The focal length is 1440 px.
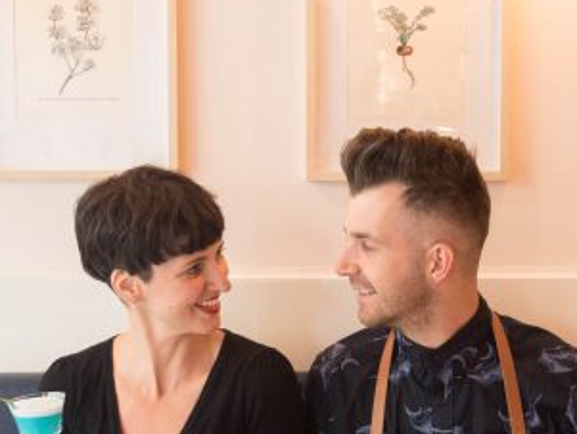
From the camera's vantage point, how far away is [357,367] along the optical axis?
10.1 feet

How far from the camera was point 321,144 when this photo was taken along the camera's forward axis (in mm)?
3363

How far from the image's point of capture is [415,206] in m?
2.94

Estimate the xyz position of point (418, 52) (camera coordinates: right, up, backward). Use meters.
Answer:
(0.30, 0.37, -3.35)

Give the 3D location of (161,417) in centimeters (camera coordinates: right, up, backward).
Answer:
(-26, -42, -301)

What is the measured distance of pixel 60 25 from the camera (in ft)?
11.1

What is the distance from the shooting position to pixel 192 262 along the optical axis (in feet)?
9.71

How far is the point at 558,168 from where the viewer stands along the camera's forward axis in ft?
11.1

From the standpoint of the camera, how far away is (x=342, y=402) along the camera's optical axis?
3.08 m

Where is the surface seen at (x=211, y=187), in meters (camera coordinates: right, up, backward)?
(-0.18, 0.07, -3.41)

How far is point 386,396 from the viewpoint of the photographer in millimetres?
3023

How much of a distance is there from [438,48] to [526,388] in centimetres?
84

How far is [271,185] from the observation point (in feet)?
11.1
